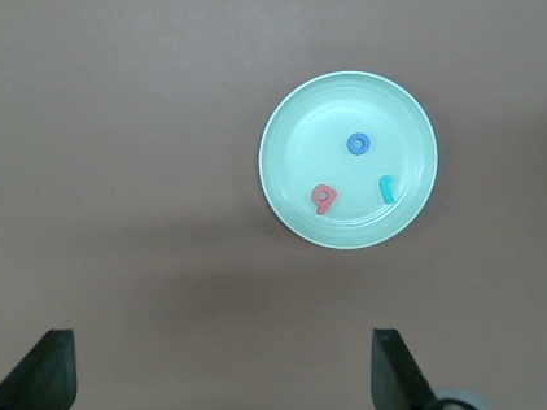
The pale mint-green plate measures 0.20 meters across.
